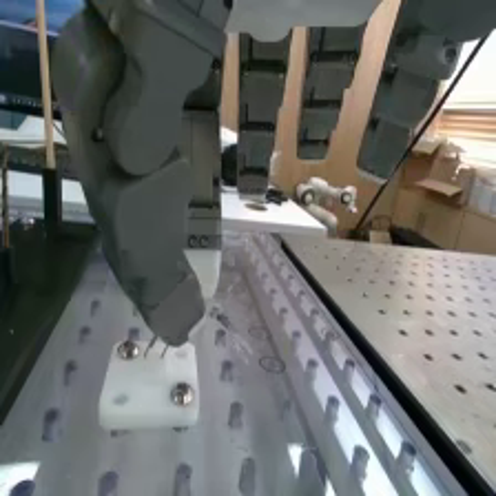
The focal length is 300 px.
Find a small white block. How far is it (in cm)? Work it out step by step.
Pixel: (136, 393)
Edge pixels: (105, 385), (198, 385)
Size in pixels = 198 - 105 = 93 px
Real size: about 3.9 cm
Distance = focal length * real size / size in pixels = 300 * 3.9 / 93 = 12.6 cm
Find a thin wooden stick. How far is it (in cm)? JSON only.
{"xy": [47, 118], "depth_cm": 22.9}
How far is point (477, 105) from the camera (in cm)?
272.8
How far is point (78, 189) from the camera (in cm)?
64.6
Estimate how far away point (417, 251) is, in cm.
42.9
